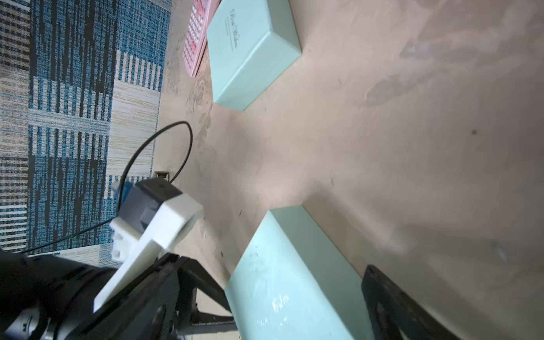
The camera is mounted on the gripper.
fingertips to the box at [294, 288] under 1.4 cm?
No
